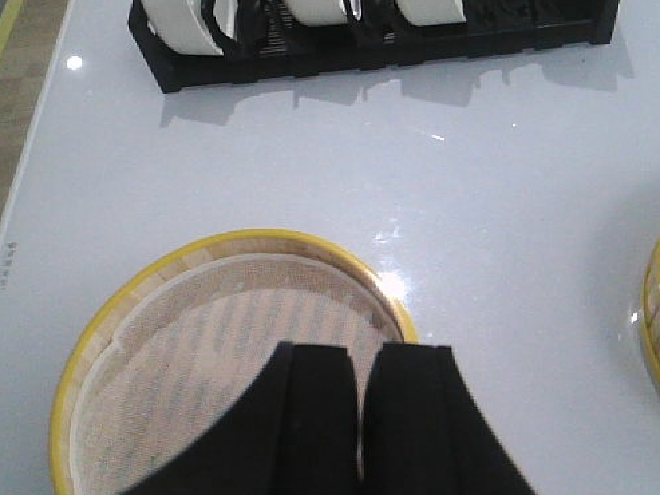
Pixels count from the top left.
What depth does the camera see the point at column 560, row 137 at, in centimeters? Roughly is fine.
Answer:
around 51 centimeters
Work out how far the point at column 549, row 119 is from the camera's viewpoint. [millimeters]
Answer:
around 524 millimeters
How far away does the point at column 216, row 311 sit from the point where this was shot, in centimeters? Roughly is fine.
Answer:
around 46 centimeters
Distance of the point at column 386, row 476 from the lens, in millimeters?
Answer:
around 80 millimeters
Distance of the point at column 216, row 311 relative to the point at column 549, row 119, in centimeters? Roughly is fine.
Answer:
around 30 centimeters
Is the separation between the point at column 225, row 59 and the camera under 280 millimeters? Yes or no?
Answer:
no
